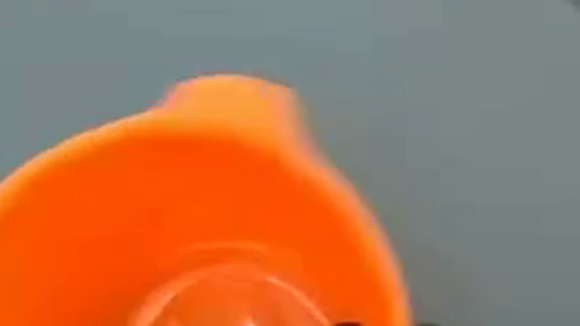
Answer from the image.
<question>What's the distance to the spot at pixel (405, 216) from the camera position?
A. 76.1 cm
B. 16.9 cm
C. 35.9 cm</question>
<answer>B.</answer>
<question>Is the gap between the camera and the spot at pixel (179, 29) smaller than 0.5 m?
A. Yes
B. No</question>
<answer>A.</answer>
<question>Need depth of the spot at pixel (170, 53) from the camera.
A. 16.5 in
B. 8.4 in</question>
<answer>B.</answer>
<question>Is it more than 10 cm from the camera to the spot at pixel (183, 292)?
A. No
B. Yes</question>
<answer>B.</answer>
